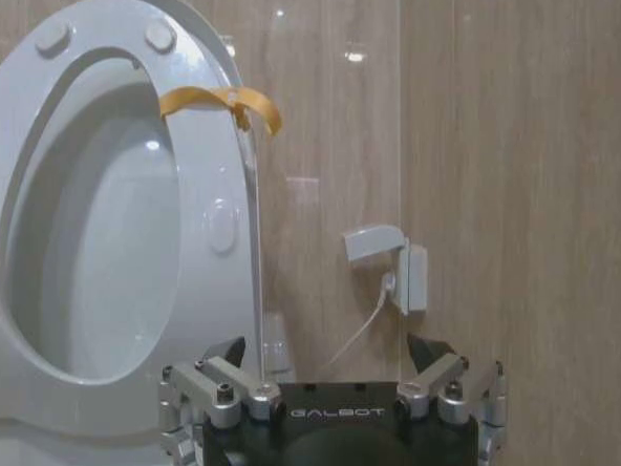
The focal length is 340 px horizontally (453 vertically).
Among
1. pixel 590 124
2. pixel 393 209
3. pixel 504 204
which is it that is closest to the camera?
pixel 590 124

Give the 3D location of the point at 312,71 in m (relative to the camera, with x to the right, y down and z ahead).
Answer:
(0.005, -0.254, 0.711)

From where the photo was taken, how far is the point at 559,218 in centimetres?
31.9

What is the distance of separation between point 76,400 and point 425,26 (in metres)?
0.686

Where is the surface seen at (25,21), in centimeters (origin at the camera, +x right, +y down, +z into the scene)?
(-59.1, -32.9, 70.8)

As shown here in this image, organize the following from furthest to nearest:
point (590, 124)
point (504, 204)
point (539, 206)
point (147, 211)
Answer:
point (147, 211) > point (504, 204) > point (539, 206) > point (590, 124)

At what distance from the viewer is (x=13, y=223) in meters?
0.386

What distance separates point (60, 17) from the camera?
42.4cm

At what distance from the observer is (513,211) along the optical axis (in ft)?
1.262

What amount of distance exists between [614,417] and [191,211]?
16.51 inches

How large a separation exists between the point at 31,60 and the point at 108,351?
28.3 centimetres

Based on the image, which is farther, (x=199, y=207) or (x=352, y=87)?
(x=352, y=87)

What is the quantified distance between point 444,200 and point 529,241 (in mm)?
199

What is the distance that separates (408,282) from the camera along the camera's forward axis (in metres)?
0.629

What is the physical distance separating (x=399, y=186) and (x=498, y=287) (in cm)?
32.2

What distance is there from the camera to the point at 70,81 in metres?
0.423

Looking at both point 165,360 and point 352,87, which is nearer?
point 165,360

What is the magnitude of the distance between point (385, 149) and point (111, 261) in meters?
0.514

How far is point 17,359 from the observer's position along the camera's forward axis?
0.364 metres

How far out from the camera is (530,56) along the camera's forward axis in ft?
1.166

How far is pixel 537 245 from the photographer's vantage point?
347 mm

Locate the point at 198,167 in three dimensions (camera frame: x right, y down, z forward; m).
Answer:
(-0.127, -0.057, 0.389)

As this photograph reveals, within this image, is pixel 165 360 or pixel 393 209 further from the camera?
pixel 393 209
